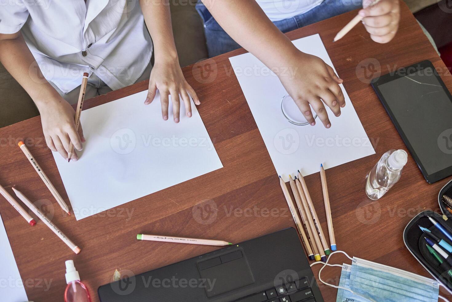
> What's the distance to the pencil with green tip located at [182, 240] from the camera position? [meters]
about 0.787 meters
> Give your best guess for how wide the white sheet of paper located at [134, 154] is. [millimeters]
about 188 millimeters
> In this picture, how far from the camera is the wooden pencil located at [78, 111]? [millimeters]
about 846 millimeters
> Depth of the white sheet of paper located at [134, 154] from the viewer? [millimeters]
about 836 millimeters
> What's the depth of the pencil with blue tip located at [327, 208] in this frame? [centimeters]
about 82.1 centimeters
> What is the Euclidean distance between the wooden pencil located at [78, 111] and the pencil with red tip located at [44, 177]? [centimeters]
about 13.9 centimeters
